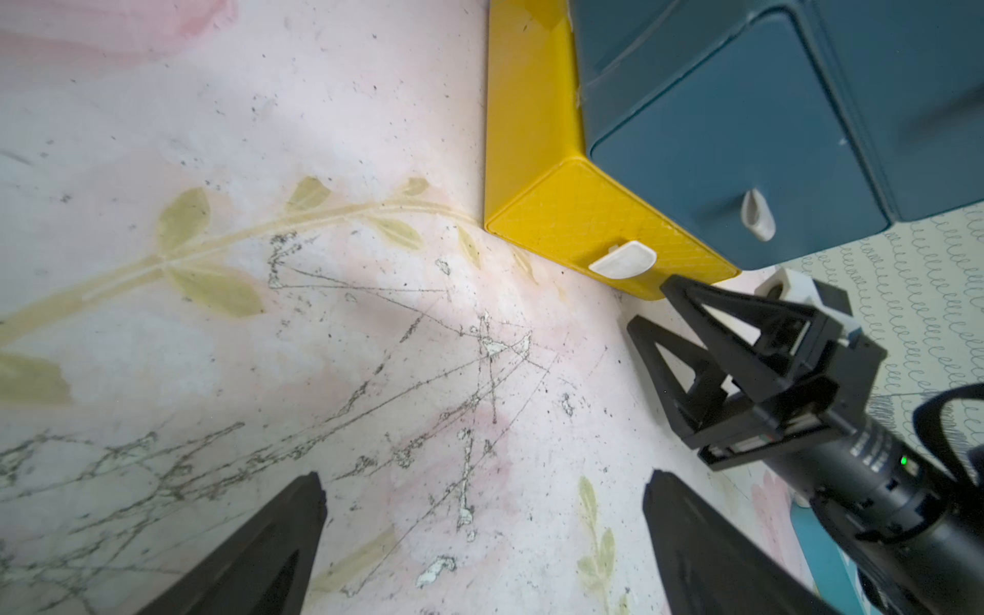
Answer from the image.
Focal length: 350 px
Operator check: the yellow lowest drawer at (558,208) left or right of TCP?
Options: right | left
right
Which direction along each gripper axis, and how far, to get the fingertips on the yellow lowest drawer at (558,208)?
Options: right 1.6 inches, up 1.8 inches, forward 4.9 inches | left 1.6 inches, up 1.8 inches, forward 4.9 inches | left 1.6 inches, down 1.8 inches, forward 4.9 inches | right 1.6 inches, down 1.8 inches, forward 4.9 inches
right 1.6 inches, up 1.8 inches, forward 4.9 inches
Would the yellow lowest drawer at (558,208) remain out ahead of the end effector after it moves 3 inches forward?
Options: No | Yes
Yes
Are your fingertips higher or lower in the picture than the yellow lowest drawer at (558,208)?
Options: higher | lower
lower
